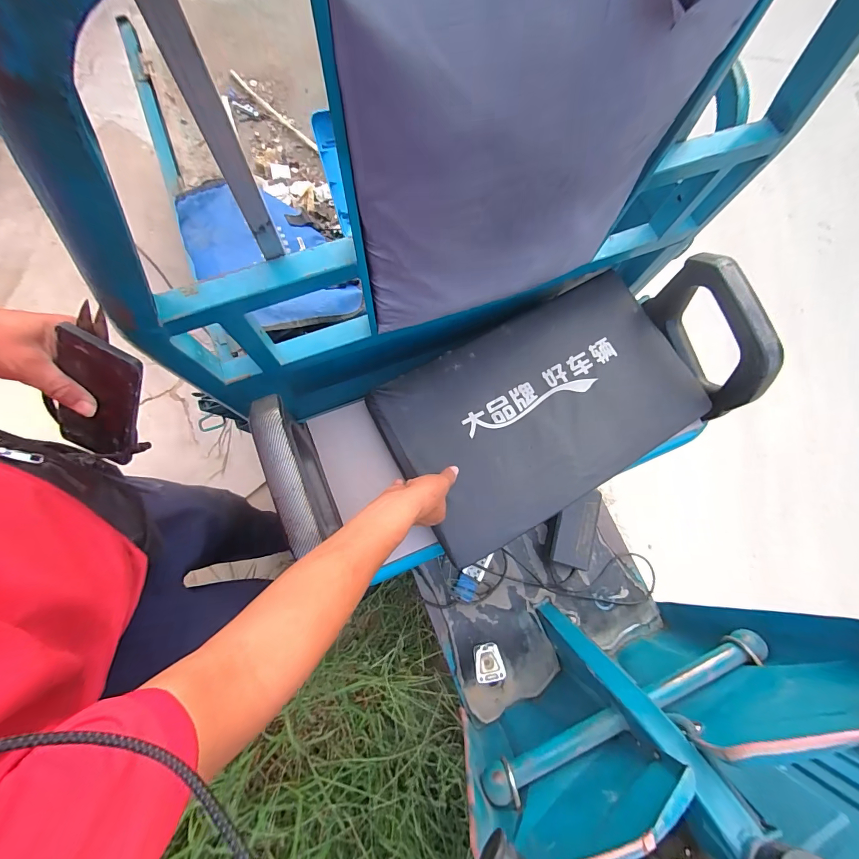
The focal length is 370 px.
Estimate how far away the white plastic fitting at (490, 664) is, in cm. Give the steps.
Endpoints: (490, 642), (490, 685)
True span ≈ 10.5 cm
Span in the image = 685 − 642 = 43 px
Distance = focal length × true span / span in the image = 370 × 10.5 / 43 = 90.3 cm
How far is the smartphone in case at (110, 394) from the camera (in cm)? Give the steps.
Endpoints: (63, 323), (124, 465)
True span ≈ 16.7 cm
Span in the image = √((124 − 63)² + (465 − 323)²) = 155 px
Distance = focal length × true span / span in the image = 370 × 16.7 / 155 = 39.9 cm
